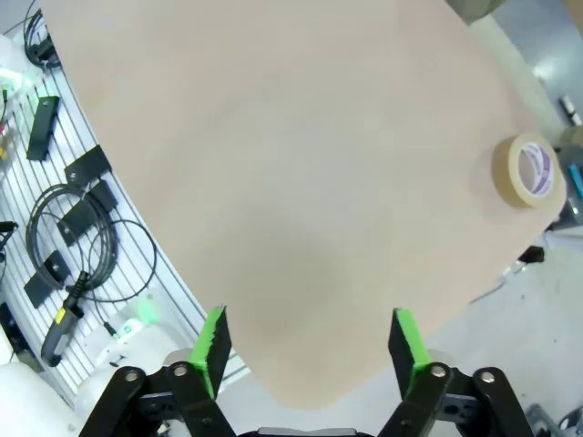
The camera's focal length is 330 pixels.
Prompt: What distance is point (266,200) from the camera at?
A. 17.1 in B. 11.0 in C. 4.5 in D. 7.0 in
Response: A. 17.1 in

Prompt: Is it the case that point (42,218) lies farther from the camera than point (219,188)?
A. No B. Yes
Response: B. Yes

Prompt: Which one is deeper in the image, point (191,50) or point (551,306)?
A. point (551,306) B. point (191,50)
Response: A. point (551,306)

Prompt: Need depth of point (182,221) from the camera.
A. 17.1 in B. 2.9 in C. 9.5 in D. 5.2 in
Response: A. 17.1 in

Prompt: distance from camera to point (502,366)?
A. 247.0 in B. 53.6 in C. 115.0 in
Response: B. 53.6 in

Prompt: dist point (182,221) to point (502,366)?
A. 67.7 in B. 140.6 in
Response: A. 67.7 in

